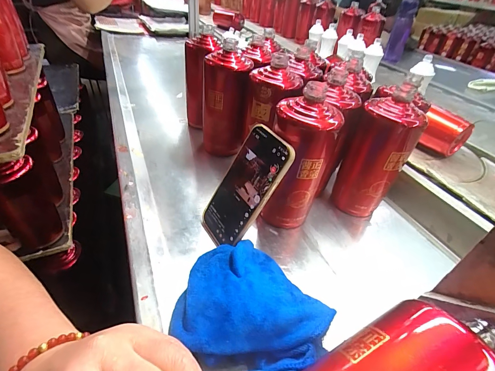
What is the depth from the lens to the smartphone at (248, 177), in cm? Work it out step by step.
Opposite edges: (279, 136), (213, 242)
Real size across the line of sight ~ 16.1 cm
Size in the image = sqrt((279 - 213)**2 + (242 - 136)**2) = 125 px
Focal length ~ 280 px
Distance from the camera = focal length * real size / size in the image = 280 * 16.1 / 125 = 36.1 cm
